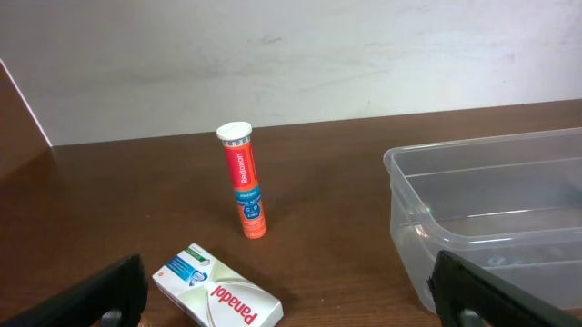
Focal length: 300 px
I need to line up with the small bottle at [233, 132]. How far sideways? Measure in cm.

Looks like 5.4 cm left.

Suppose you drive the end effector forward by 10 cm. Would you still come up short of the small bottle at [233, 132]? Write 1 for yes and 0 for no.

1

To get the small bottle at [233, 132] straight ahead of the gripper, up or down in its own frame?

Move the gripper down.

